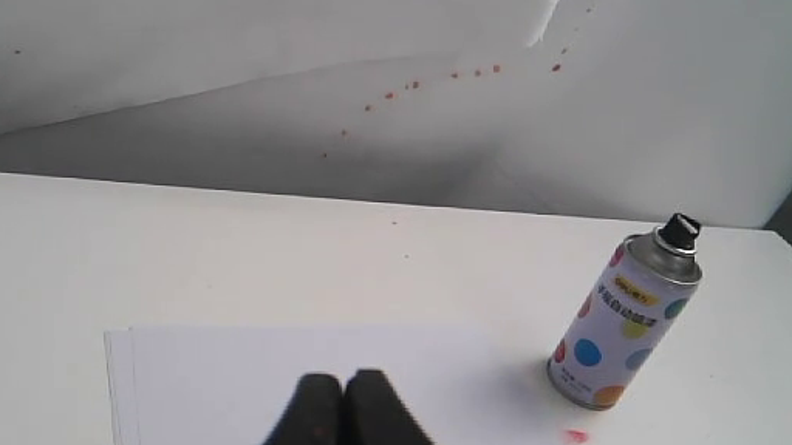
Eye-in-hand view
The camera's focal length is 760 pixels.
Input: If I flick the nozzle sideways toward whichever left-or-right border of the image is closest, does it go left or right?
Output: right
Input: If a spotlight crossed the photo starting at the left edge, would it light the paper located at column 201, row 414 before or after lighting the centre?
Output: before
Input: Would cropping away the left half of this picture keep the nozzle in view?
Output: yes
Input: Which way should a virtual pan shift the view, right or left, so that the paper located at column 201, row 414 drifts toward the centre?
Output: left
